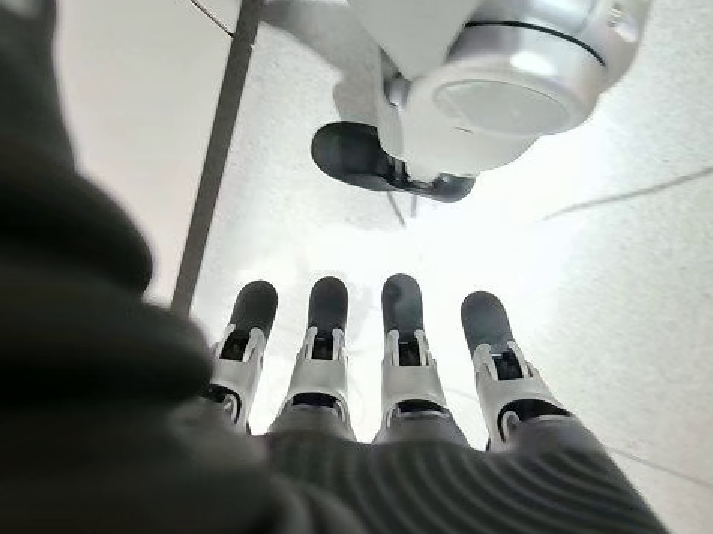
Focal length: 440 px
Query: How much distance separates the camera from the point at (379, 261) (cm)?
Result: The distance from the camera to the point at (379, 261) is 47.4 cm.
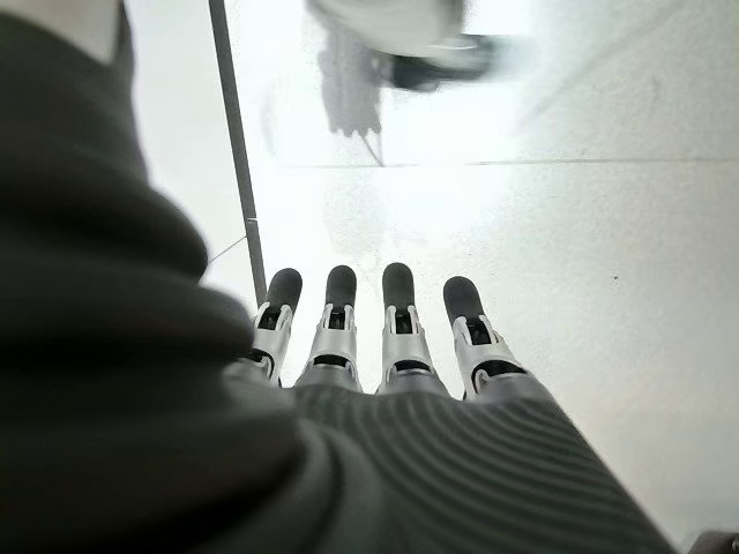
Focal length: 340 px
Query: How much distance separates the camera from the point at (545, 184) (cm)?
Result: The distance from the camera to the point at (545, 184) is 49.9 cm.
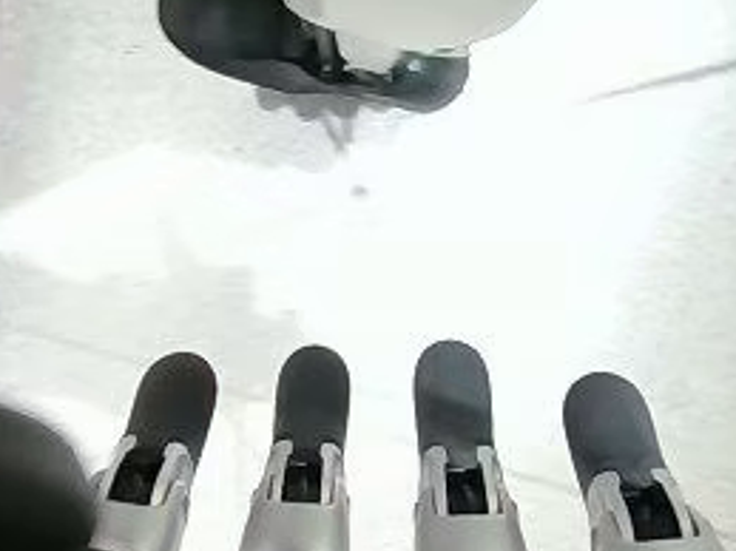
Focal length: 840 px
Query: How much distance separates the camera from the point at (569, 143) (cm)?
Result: The distance from the camera to the point at (569, 143) is 47.9 cm.
